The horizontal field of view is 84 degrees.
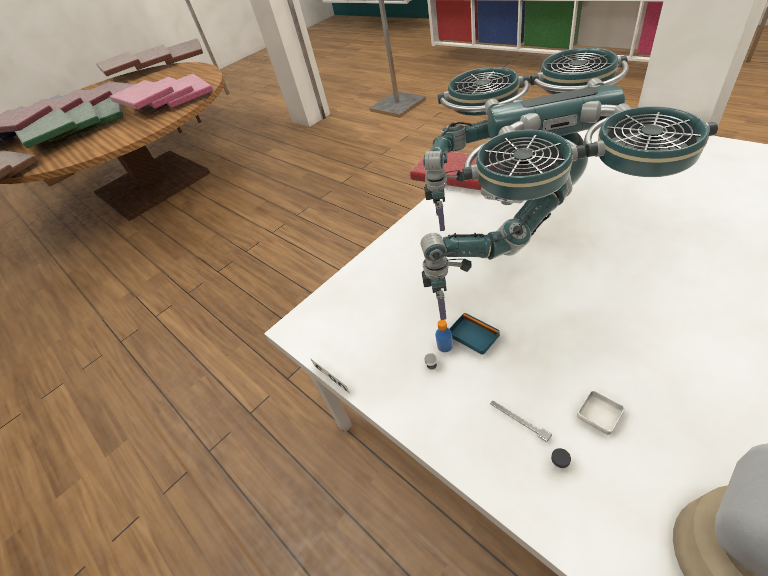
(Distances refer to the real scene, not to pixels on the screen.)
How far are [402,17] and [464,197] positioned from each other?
6.484 metres

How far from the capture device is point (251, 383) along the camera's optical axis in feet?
7.838

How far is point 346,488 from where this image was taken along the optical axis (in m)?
1.892

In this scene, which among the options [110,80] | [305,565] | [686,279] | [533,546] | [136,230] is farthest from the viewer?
[110,80]

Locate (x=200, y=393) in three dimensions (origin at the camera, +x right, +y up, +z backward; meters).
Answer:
(-1.041, -0.599, -2.406)

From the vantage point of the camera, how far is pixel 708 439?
1.044m

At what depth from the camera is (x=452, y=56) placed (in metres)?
5.345

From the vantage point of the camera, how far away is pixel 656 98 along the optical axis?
6.779 ft

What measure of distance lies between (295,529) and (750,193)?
2257 millimetres

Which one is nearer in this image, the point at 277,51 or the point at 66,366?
the point at 66,366

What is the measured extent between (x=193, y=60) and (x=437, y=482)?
7.120 m

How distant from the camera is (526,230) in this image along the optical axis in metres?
1.108

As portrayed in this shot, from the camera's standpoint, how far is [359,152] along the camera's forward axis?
4.041 meters

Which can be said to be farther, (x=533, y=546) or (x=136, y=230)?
(x=136, y=230)

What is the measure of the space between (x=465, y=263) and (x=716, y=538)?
2.387 feet

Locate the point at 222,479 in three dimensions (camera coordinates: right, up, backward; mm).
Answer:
(-772, -916, -2028)

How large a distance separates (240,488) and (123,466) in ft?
2.271

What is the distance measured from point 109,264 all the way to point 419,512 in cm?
317.0

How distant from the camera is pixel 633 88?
3.930m

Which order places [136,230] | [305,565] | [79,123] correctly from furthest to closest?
[136,230] > [79,123] > [305,565]

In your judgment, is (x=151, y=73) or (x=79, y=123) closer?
(x=79, y=123)

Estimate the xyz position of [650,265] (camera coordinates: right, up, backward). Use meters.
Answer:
(0.914, 0.077, -1.454)

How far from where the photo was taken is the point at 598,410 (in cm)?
114.0
